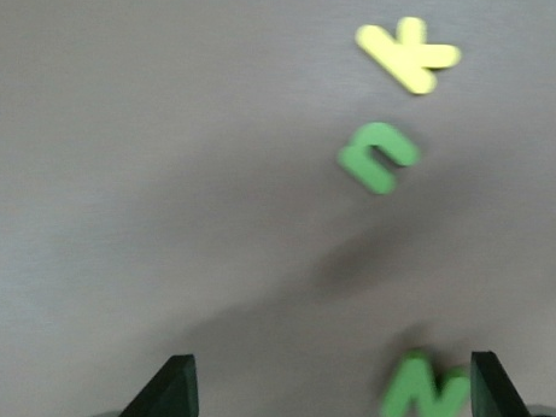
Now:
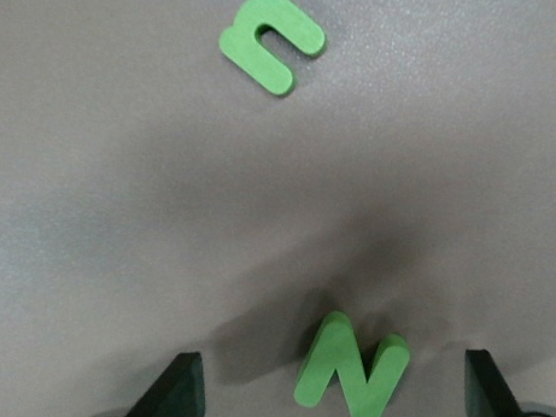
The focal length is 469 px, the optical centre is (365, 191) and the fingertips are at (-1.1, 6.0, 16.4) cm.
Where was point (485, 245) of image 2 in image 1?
[527, 301]
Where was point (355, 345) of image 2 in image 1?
[428, 375]
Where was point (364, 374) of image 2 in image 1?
[435, 397]
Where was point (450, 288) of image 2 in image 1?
[501, 334]
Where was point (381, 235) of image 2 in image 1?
[450, 294]
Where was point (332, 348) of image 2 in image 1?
[408, 377]
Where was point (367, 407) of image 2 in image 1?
out of view
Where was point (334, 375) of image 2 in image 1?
[411, 398]
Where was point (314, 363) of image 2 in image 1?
[394, 388]
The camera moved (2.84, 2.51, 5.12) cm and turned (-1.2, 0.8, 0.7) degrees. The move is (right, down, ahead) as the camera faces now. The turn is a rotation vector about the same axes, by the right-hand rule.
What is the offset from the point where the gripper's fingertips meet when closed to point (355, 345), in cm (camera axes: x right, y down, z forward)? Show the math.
Same point in image 1: (428, 375)
Lens distortion: small
With the camera's turn undone = (428, 375) rotated by (1.2, -0.8, -0.7) degrees = (423, 363)
Parallax in x = 423 − 355 = 68 px
Pixels from centre = 423 − 365 = 58 px
Depth = (focal length × move right − pixels from centre × move ahead) / parallax = (469 × 2.84 − 58 × 5.12) / 68 = (1331.96 − 296.96) / 68 = 1035 / 68 = 15.2 cm
Right of the camera = (x − centre x) × depth / focal length = (355 − 365) × 15.2 / 469 = -0.3 cm
Down from the camera = (y − centre y) × depth / focal length = (345 − 191) × 15.2 / 469 = 5.0 cm
From the fingertips = (right, down, depth) − fingertips = (-0.3, 5.0, 15.2) − (-1.1, 6.0, 16.4) = (0.8, -1.0, -1.2) cm
Between the fingers? maybe
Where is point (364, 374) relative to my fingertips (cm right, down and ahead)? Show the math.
Same point in image 1: (435, 397)
Lens distortion: small
With the camera's turn undone = (435, 397) rotated by (1.2, -0.8, -0.7) degrees = (430, 384)
Parallax in x = 430 − 364 = 66 px
Pixels from centre = 430 − 365 = 65 px
Depth = (focal length × move right − pixels from centre × move ahead) / parallax = (469 × 2.84 − 65 × 5.12) / 66 = (1331.96 − 332.8) / 66 = 999.16 / 66 = 15.1 cm
Right of the camera = (x − centre x) × depth / focal length = (364 − 365) × 15.1 / 469 = 0.0 cm
Down from the camera = (y − centre y) × depth / focal length = (374 − 191) × 15.1 / 469 = 5.9 cm
From the fingertips = (right, down, depth) − fingertips = (0.0, 5.9, 15.1) − (-1.1, 6.0, 16.4) = (1.1, -0.1, -1.3) cm
Between the fingers? yes
